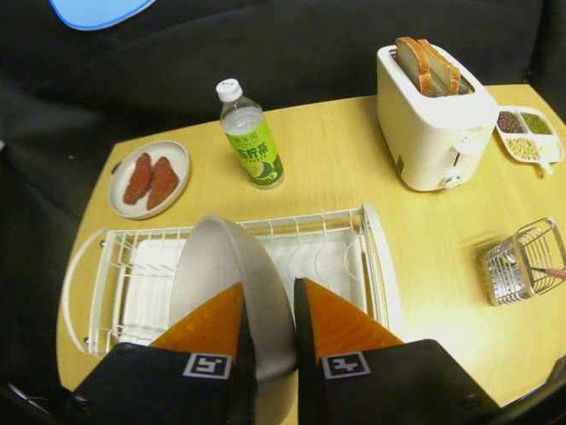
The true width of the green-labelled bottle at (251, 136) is six centimetres.
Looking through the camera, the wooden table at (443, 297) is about twenty-nine centimetres away.
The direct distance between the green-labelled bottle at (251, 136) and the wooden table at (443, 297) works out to thirty-seven centimetres.
